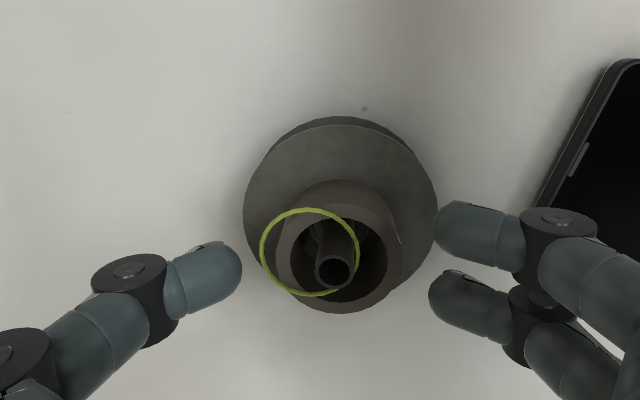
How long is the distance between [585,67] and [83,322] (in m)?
0.18

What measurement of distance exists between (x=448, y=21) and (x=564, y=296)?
10.7 cm

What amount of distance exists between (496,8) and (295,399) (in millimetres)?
214

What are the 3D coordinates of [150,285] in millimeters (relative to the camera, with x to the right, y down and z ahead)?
(-42, 21, 97)

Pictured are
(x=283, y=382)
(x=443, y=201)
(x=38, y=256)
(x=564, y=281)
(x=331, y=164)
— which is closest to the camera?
(x=564, y=281)

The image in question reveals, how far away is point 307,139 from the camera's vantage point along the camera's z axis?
144mm

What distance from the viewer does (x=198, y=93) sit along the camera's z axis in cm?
15.9

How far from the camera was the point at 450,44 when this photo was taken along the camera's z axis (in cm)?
14.8

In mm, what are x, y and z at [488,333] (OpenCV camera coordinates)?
(45, 36, 105)

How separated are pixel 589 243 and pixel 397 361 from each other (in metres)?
0.15

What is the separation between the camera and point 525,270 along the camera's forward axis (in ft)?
0.31

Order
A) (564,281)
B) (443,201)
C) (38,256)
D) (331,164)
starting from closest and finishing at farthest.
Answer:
(564,281) < (331,164) < (443,201) < (38,256)

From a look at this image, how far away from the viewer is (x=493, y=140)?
0.527 ft

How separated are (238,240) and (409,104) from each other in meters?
0.10

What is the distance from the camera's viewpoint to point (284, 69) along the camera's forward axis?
154 mm

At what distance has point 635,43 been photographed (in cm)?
14.5

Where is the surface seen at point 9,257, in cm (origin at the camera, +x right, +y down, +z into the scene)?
(-15.5, 2.9, 19.4)

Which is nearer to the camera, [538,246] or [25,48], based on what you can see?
[538,246]

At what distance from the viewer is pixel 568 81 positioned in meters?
0.15

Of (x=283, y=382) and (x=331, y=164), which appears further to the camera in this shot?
(x=283, y=382)

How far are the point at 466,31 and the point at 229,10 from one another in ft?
0.29

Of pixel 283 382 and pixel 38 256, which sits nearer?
pixel 38 256

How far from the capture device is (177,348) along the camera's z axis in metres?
0.21
